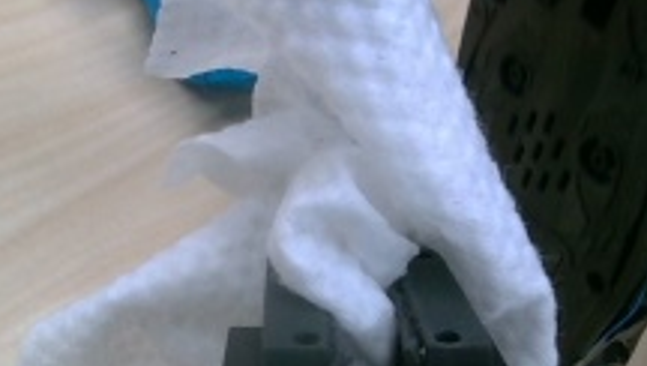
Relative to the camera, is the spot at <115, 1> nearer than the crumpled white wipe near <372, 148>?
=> No
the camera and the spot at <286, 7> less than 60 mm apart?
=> No
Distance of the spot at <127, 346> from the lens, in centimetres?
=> It's about 10 cm away.
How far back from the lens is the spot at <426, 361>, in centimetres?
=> Somewhere near 7 cm.
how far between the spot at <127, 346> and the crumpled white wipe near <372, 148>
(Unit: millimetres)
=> Around 52 mm.
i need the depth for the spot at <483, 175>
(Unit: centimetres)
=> Its depth is about 9 cm.
